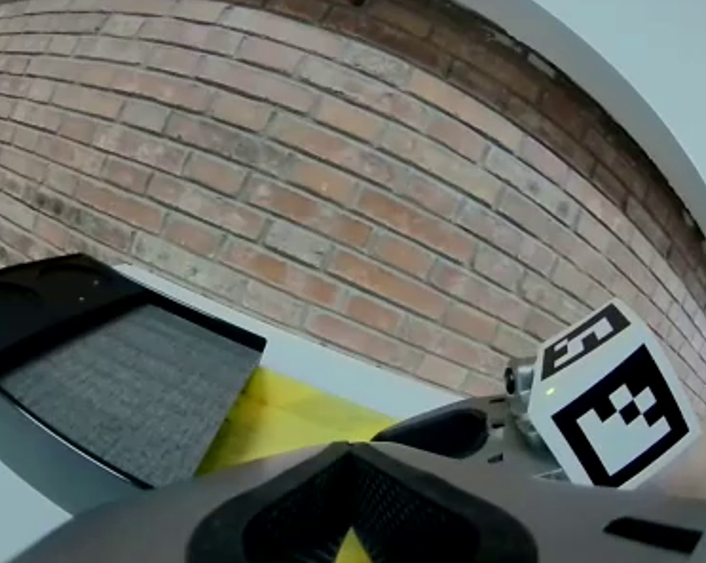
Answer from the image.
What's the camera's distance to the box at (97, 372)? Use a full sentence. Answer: Looking through the camera, the box at (97, 372) is about 6.1 in away.
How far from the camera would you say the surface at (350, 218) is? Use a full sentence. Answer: The photo places the surface at (350, 218) at a depth of 19.3 in.
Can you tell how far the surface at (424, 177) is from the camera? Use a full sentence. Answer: The distance between the lens and the surface at (424, 177) is 19.0 in.
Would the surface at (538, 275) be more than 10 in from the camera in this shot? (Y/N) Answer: Y
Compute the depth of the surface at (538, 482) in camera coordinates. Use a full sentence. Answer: The surface at (538, 482) lies at roughly 2.3 in from the camera.
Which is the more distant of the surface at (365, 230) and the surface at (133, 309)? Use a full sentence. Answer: As for the surface at (365, 230) and the surface at (133, 309), the farther away is the surface at (365, 230).
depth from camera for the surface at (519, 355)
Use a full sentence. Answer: The depth at the surface at (519, 355) is 22.0 in.
